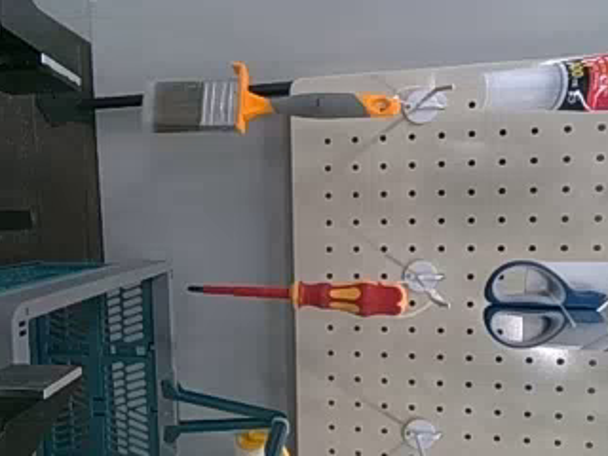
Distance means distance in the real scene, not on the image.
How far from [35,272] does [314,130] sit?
308 mm

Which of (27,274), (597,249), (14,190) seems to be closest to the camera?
(27,274)

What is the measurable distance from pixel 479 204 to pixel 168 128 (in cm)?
32.0

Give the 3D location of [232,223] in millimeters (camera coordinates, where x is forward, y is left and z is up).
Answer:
(504, 88, 6)

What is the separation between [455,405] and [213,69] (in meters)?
0.47

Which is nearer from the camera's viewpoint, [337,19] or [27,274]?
[27,274]

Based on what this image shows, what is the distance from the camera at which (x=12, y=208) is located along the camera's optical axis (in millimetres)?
388

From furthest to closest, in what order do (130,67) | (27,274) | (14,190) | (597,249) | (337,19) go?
(130,67) > (337,19) > (597,249) > (14,190) > (27,274)

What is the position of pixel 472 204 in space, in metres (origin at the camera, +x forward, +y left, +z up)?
(0.436, -0.171, 0.024)

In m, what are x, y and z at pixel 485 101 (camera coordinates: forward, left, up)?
(0.341, -0.144, 0.101)

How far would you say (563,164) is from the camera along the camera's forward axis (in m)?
0.42

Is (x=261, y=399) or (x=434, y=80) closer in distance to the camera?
(x=434, y=80)

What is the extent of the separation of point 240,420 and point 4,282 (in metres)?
0.24

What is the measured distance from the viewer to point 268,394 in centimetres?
51.3

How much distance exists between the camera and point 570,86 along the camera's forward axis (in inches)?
12.94

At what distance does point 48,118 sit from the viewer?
0.44 meters

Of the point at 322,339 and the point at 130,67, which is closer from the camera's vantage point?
the point at 322,339

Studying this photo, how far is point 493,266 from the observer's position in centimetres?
43.7

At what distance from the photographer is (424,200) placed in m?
0.44

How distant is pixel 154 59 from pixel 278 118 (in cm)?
17.5

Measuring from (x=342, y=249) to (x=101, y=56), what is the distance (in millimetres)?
393

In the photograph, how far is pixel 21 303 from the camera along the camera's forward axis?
8.08 inches

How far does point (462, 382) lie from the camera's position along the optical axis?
0.45 m
